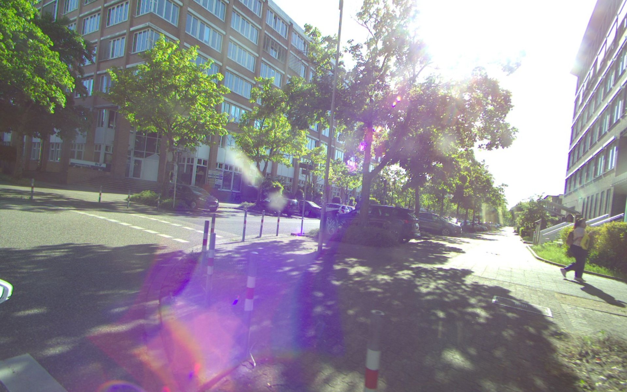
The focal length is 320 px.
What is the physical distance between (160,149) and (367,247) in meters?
27.5

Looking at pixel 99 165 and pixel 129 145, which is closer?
pixel 99 165

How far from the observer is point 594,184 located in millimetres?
29009

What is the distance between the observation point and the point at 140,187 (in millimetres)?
27924

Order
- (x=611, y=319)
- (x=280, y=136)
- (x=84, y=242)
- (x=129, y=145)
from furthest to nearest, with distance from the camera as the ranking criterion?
(x=129, y=145) > (x=280, y=136) > (x=84, y=242) > (x=611, y=319)

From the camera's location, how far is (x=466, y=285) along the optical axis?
6.40 m

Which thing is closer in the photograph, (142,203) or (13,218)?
(13,218)

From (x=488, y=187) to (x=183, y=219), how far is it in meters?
28.0

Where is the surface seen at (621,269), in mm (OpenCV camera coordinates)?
(9178, 1863, 9648)

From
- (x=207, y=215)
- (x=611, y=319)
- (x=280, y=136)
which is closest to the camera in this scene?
(x=611, y=319)

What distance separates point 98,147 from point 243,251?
33096 millimetres

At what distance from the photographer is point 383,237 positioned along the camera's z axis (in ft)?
37.4

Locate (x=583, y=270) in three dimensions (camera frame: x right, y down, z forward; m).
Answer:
(6.98, 1.65, 8.37)

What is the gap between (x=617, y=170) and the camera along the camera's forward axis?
2307 centimetres

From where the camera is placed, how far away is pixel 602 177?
87.7ft

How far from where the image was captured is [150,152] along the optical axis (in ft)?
128

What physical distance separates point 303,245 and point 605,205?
27132mm

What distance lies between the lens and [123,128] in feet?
99.9

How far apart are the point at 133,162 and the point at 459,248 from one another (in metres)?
34.0

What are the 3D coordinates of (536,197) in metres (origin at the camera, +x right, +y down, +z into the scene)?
(22.19, -0.74, 32.33)

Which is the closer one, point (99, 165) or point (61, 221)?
point (61, 221)

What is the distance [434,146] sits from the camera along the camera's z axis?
14.5 meters

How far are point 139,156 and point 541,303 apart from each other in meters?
46.7
